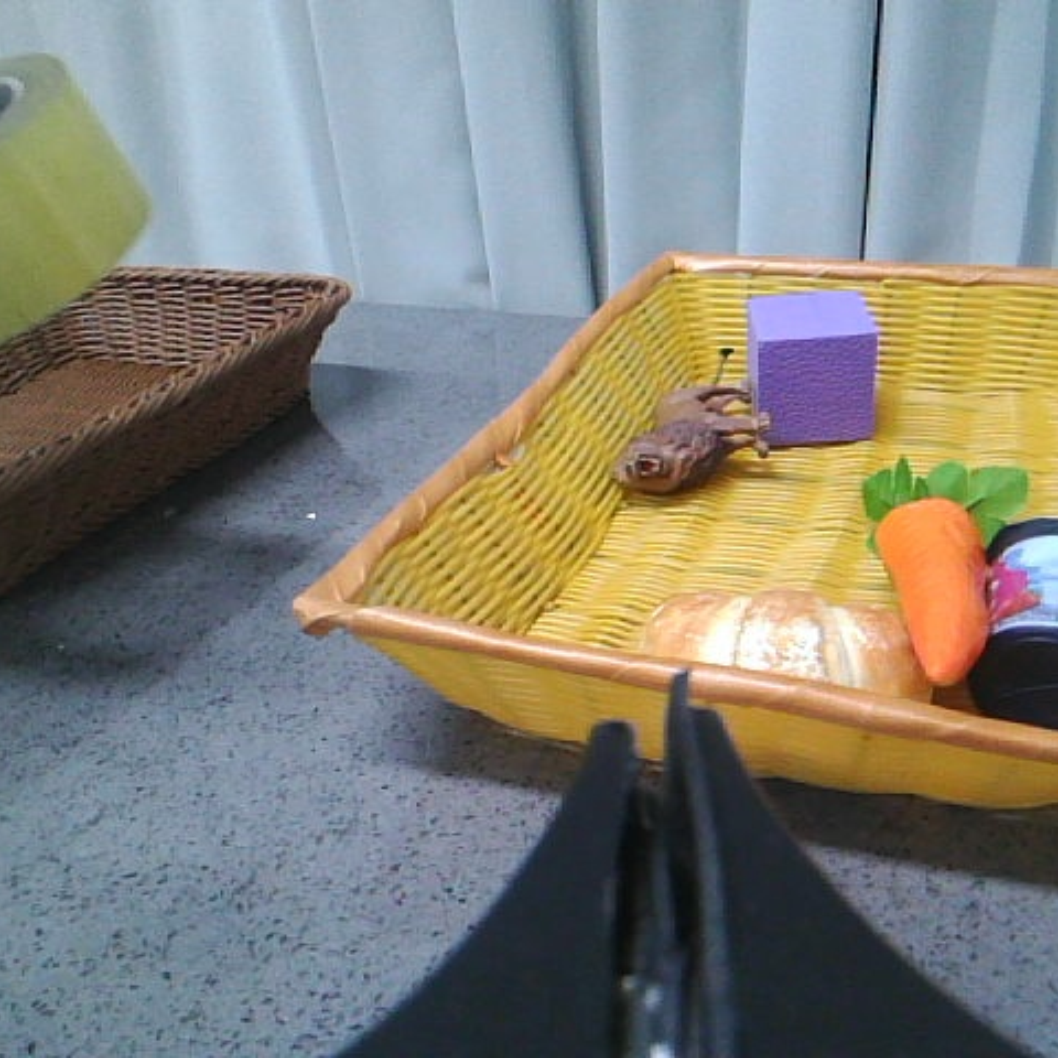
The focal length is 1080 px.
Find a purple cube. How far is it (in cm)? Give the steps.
Location: (814, 347)
Opposite edges: (808, 294), (820, 441)
Apparent span = sqrt((820 - 808)**2 + (441 - 294)**2) = 147 px
Actual span ~ 8.0 cm
Depth = focal length * actual span / apparent span = 1080 * 8.0 / 147 = 58.8 cm
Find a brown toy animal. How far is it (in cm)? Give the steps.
Location: (693, 439)
Opposite edges: (616, 468), (738, 415)
Apparent span = sqrt((738 - 616)**2 + (468 - 415)**2) = 133 px
Actual span ~ 6.6 cm
Depth = focal length * actual span / apparent span = 1080 * 6.6 / 133 = 53.6 cm
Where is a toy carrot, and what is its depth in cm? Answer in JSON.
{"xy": [937, 519], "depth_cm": 40.6}
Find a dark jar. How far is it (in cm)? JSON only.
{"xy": [1050, 671], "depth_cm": 34.5}
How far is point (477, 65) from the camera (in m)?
0.743
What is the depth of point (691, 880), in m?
0.086
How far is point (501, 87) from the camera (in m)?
0.747
